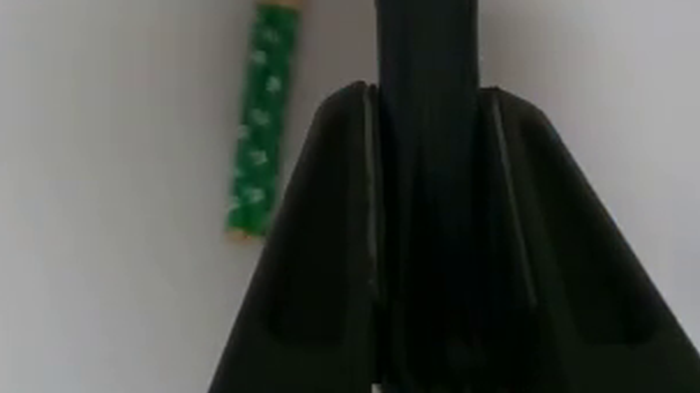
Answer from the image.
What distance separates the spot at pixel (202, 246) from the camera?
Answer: 25.0 centimeters.
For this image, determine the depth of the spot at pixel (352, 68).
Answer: 24.8 centimeters.
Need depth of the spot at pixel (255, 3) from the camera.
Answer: 25.2 centimeters.
